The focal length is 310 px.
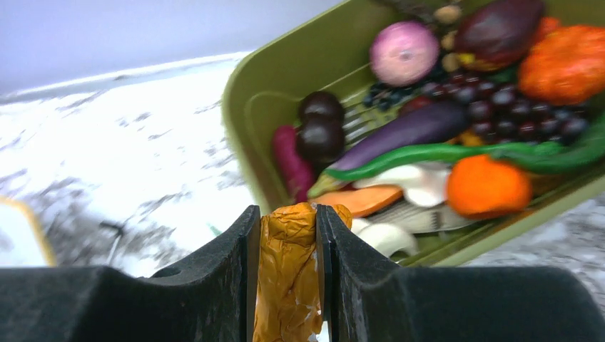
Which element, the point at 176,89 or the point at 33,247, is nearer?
the point at 33,247

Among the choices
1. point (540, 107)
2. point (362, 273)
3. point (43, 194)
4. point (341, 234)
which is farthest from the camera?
point (43, 194)

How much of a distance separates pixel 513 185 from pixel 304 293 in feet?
0.750

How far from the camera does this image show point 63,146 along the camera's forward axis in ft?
1.923

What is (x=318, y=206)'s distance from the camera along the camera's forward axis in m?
0.142

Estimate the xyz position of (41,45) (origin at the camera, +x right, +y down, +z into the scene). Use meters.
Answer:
(-0.487, -0.235, 0.565)

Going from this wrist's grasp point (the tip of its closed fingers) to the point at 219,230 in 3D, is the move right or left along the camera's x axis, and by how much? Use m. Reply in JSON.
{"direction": "left", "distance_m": 0.119}

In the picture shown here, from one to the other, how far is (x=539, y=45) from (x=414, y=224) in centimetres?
22.3

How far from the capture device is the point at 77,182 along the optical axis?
548mm

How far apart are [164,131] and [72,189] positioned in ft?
0.641

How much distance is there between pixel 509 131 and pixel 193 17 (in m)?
0.490

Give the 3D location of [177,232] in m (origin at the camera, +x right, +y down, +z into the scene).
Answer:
(-0.194, 0.091, 0.469)

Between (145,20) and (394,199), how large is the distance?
0.493m

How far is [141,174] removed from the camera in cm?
52.2

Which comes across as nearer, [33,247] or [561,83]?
[561,83]

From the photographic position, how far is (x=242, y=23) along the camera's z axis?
20.43 inches

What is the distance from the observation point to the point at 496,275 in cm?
3.3

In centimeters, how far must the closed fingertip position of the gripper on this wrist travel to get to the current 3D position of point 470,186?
20.8

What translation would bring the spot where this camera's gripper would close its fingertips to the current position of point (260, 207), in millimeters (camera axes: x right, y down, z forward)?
(-31, 12, 119)

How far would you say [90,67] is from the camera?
61.9 centimetres

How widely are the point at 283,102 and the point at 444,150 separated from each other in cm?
20.6

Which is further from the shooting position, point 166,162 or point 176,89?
point 176,89

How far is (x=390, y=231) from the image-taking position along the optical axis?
1.057ft

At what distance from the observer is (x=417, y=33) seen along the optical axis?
355 millimetres

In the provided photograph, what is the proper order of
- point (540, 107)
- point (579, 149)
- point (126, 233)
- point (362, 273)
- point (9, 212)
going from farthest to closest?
point (126, 233), point (9, 212), point (540, 107), point (579, 149), point (362, 273)

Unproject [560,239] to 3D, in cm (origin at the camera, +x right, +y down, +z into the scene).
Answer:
(29.8, 7.7, 35.6)

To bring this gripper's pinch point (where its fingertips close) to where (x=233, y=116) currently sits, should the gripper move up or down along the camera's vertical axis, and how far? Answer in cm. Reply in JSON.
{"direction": "up", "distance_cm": 7.8}
